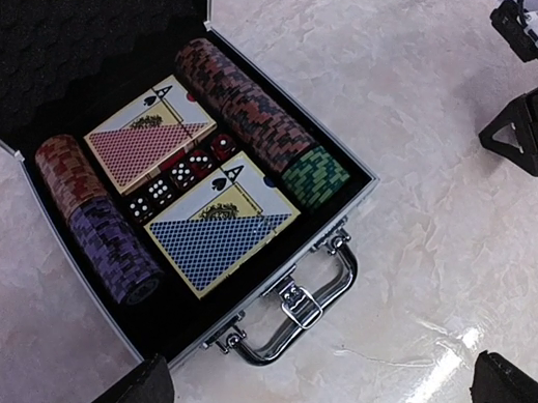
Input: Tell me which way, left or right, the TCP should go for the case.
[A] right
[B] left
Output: B
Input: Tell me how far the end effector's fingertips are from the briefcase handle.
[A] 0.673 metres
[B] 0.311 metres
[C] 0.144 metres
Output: C
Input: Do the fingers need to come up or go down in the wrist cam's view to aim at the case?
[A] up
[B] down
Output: A
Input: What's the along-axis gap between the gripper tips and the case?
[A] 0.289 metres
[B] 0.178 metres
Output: B
